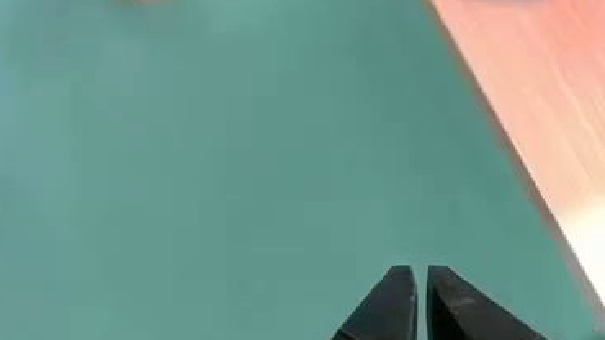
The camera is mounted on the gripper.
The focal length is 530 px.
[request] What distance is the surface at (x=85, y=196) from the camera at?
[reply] 36.4 cm
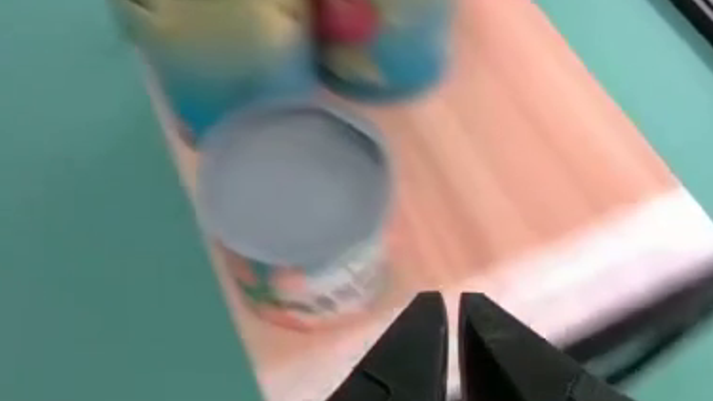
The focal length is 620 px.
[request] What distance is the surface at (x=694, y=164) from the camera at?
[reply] 44.1 cm
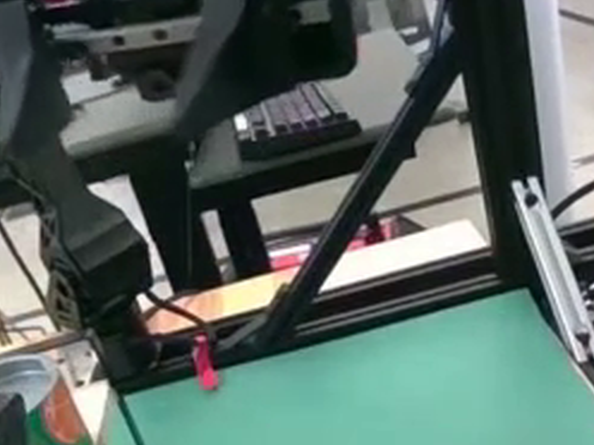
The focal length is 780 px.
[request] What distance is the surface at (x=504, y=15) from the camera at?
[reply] 58.6 cm
